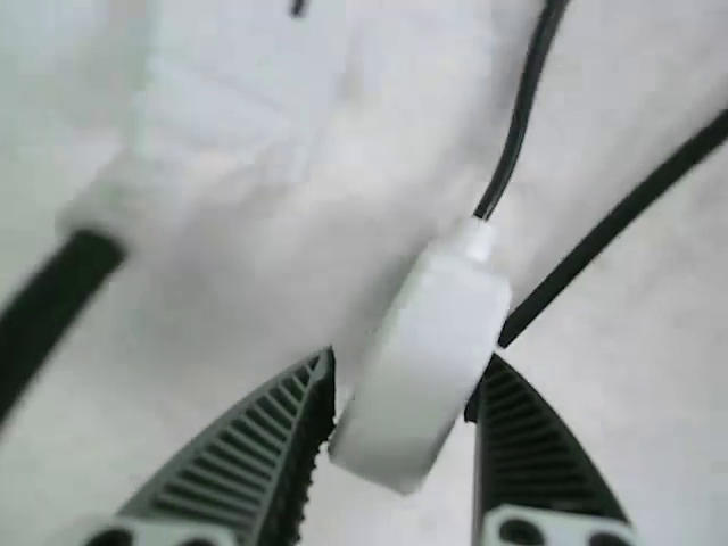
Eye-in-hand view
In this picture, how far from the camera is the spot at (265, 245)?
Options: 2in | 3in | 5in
5in
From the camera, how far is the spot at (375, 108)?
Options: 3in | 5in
5in
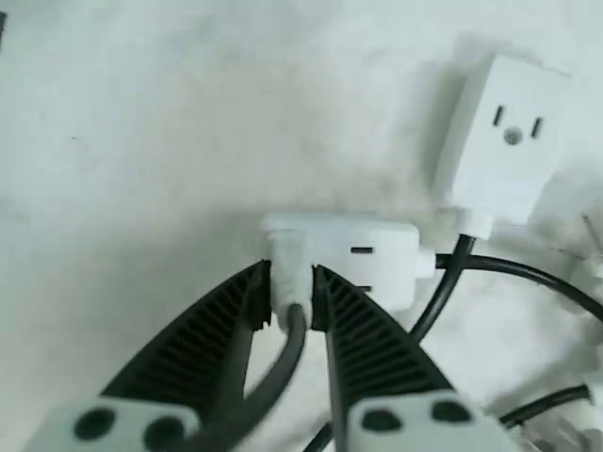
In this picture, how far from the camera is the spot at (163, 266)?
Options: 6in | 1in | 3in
6in
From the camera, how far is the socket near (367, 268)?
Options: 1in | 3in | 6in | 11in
6in
